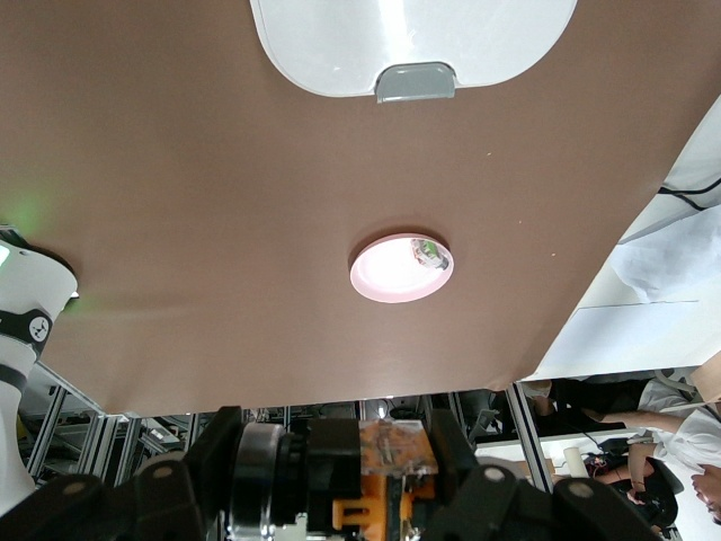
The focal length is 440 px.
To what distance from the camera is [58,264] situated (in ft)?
2.261

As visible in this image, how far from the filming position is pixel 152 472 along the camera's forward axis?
4.35 inches

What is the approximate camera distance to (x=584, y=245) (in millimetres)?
786

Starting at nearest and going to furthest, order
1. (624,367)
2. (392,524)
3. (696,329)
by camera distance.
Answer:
(392,524), (696,329), (624,367)

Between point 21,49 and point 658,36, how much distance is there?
689 millimetres

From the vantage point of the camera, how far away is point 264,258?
73.9 cm

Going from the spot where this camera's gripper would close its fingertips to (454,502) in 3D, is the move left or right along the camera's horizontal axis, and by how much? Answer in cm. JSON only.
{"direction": "right", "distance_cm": 3.0}

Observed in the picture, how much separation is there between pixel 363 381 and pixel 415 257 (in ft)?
1.727

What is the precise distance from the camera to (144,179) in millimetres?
586

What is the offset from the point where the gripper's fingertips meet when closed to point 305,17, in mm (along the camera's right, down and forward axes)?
(-31, -245, 143)

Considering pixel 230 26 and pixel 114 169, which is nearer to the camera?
pixel 230 26

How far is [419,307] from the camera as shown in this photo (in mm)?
903

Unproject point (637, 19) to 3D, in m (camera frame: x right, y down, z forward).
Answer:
(0.301, -0.282, 0.478)

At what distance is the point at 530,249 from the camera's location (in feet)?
2.571

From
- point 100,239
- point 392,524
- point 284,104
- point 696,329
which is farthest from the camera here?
point 696,329

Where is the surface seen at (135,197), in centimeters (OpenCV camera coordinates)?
(-32.0, -10.9, 60.9)

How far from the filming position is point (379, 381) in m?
1.175

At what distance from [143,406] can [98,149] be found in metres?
0.850

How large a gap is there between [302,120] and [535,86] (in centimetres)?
28.9

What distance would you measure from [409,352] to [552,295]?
0.350 m

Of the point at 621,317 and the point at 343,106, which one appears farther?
the point at 621,317

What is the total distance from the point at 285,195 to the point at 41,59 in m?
0.308

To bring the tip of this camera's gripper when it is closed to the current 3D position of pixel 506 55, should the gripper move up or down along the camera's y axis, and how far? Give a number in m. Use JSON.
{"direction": "up", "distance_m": 0.236}

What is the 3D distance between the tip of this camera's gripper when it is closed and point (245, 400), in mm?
1117

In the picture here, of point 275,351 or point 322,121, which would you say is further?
point 275,351

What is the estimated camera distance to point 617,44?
1.634 feet

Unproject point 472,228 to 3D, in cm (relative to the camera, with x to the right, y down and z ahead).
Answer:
(18.0, -7.8, 72.5)
